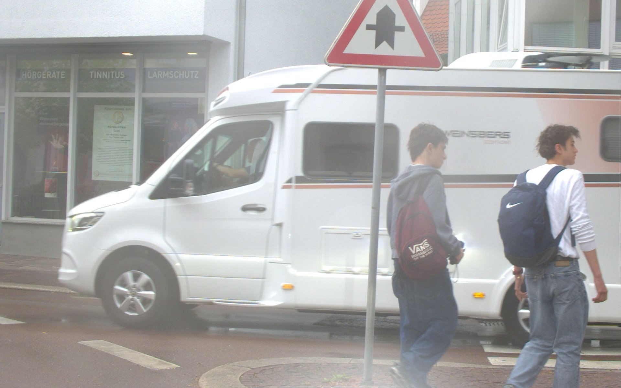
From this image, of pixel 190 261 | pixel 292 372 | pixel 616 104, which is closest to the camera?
pixel 292 372

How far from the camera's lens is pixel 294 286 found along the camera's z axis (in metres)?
10.7

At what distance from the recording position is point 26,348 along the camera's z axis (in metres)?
9.28

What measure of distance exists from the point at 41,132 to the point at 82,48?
5.84 m

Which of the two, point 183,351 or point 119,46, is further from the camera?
point 119,46

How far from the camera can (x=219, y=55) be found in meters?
16.5

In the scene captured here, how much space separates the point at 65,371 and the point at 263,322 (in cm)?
248

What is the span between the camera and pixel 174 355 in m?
10.7

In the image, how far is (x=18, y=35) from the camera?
1668cm

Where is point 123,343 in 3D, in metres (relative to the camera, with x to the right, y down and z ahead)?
(-1.67, 1.38, 10.00)

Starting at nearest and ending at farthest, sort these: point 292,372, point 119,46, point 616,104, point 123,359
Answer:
point 292,372 → point 123,359 → point 616,104 → point 119,46

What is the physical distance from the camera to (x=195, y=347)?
10.5 meters

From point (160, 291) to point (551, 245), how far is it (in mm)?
5463

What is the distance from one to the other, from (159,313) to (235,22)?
6559 mm

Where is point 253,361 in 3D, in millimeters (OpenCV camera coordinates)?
(-449, 1388, 9008)

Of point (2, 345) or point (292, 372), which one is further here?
point (2, 345)

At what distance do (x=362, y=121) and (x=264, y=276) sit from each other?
176cm

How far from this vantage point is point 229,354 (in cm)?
948

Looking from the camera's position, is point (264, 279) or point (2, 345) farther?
point (264, 279)

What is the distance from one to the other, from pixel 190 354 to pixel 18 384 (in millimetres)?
1774

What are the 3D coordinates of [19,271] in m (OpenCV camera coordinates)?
(-4.09, 1.14, 15.68)

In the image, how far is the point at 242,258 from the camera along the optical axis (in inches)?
423

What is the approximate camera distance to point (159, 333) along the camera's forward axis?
35.3 ft
